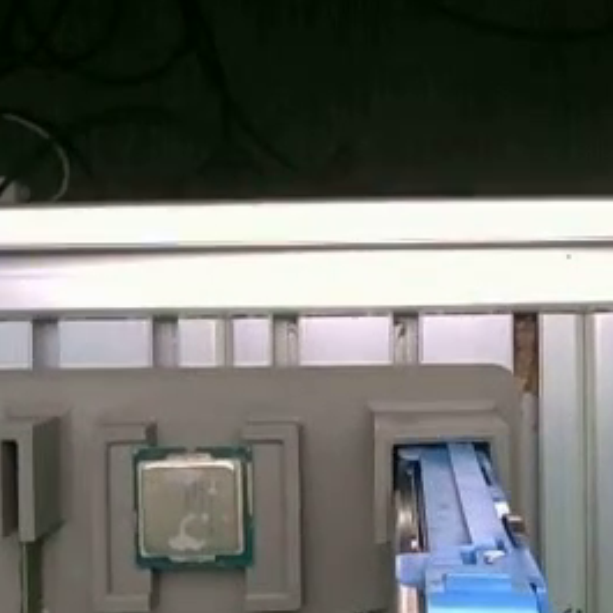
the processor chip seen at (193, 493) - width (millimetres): 35
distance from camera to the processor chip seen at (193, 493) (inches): 11.1
